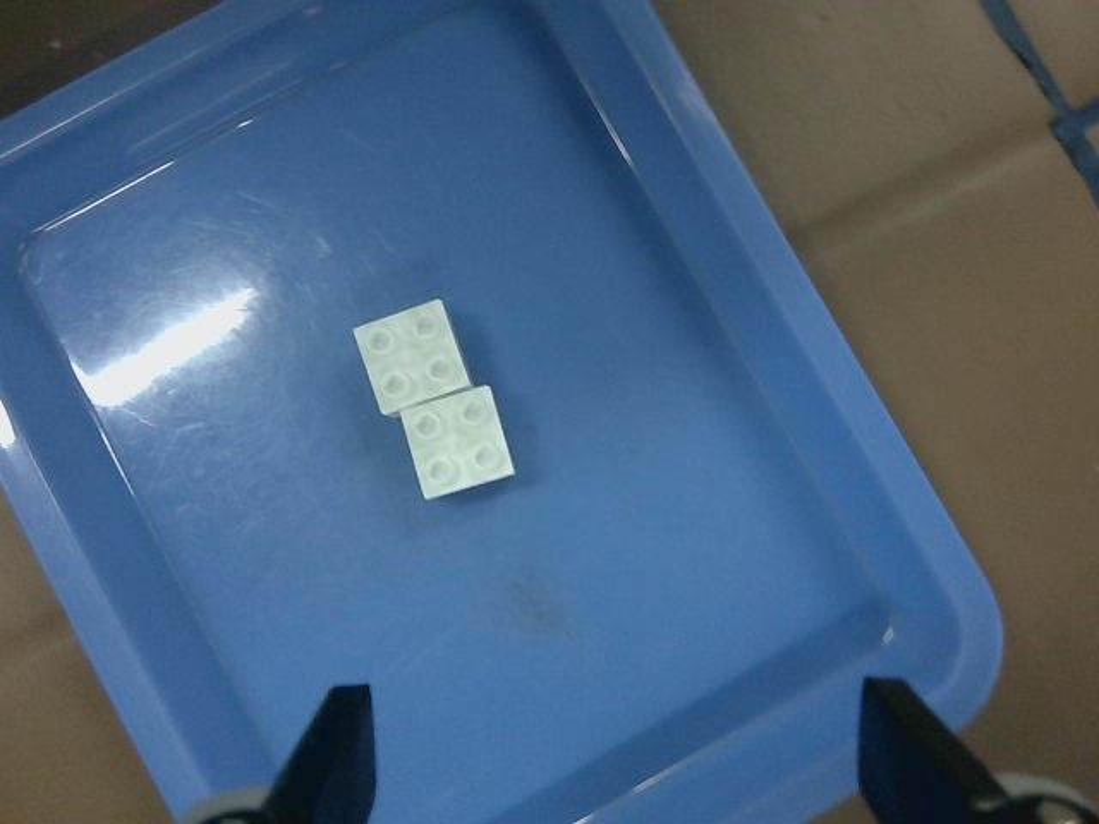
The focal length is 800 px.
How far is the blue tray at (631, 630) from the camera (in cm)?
26.0
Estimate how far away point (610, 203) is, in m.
0.30
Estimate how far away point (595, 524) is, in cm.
28.8
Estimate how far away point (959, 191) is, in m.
0.30
